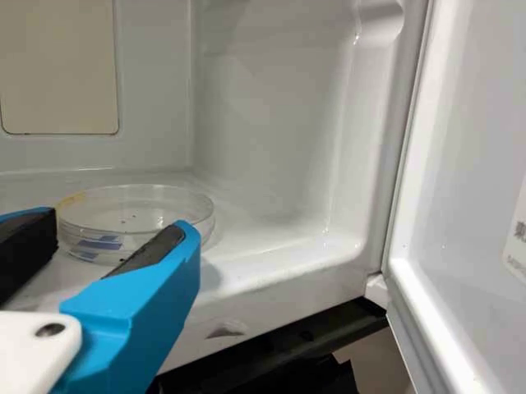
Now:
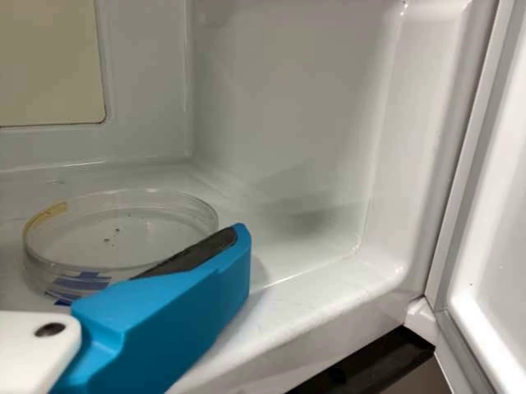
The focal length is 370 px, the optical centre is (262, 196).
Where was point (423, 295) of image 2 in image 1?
[380, 271]
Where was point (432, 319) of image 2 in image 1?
[385, 288]
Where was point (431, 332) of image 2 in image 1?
[384, 298]
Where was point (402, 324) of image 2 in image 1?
[362, 295]
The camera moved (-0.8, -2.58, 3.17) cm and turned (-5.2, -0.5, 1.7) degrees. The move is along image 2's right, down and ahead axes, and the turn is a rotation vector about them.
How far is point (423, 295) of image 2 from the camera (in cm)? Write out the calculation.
Match in image 1: (380, 271)
Lens distortion: small
With the camera's turn undone = (380, 271) rotated by (5.2, 0.5, -1.7) degrees = (384, 233)
Parallax in y = 233 - 295 = -62 px
Pixels from centre = 233 - 196 = 37 px
Depth = (focal length · move down - pixels from centre · move ahead) / parallax = (370 · (-2.58) - 37 · 3.17) / (-62) = (-954.6 - 117.29) / (-62) = -1071.89 / (-62) = 17.3 cm
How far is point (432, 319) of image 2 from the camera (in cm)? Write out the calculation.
Match in image 1: (385, 288)
Lens distortion: small
With the camera's turn undone = (385, 288) rotated by (5.2, 0.5, -1.7) degrees = (389, 250)
Parallax in y = 250 - 319 = -69 px
Pixels from centre = 250 - 196 = 54 px
Depth = (focal length · move down - pixels from centre · move ahead) / parallax = (370 · (-2.58) - 54 · 3.17) / (-69) = (-954.6 - 171.18) / (-69) = -1125.78 / (-69) = 16.3 cm
